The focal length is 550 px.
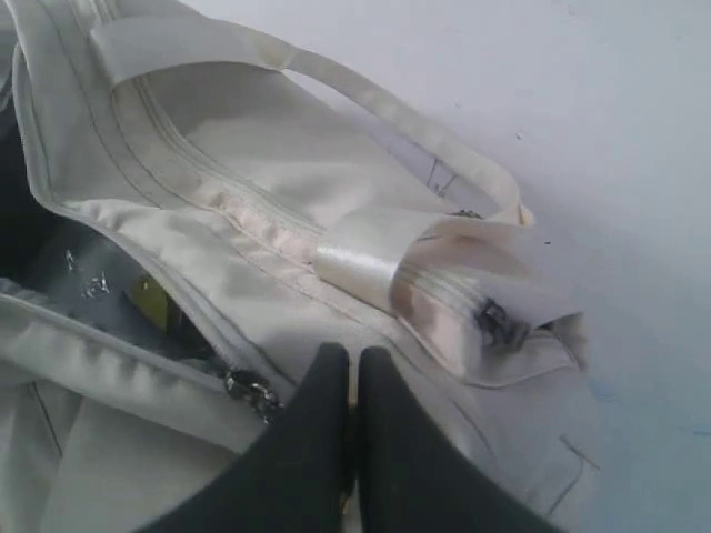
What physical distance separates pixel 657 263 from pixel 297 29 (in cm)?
33.6

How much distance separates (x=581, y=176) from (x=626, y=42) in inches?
3.79

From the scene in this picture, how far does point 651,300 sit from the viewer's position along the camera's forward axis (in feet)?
1.014

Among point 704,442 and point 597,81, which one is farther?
point 597,81

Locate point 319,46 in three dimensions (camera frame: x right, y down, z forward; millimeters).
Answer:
(-29, -166, 459)

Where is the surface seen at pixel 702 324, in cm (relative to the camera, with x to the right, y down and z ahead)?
(18.6, 4.3, 29.6)

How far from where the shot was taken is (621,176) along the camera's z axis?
33.6 centimetres

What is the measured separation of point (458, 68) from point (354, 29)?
0.101 meters

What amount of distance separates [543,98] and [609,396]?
19.4 cm

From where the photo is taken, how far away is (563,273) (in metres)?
0.331

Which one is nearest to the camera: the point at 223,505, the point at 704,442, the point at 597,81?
the point at 223,505

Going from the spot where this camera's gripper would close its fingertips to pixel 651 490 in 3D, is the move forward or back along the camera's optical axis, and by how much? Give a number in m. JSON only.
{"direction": "forward", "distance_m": 0.162}

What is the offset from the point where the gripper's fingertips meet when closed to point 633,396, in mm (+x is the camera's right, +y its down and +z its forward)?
(151, 50, 178)

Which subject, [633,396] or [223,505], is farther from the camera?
[633,396]

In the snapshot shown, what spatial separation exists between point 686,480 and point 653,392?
44 millimetres

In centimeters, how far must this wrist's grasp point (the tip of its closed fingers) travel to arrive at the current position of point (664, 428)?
24.2

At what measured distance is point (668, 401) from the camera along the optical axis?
29.1cm

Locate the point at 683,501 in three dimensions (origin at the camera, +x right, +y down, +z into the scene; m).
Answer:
(0.165, 0.128, 0.275)

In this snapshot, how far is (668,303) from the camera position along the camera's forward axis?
30.5cm

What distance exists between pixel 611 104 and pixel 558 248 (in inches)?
3.94

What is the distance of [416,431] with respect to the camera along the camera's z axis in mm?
83

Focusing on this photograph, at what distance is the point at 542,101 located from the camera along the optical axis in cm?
37.0

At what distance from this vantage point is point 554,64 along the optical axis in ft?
1.229

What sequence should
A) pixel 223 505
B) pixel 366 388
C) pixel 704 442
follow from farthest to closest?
pixel 704 442 → pixel 366 388 → pixel 223 505

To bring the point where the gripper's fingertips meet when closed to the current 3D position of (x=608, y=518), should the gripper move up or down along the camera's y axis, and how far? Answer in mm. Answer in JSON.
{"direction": "down", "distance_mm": 109}

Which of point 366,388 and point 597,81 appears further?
point 597,81

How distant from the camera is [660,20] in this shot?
0.356m
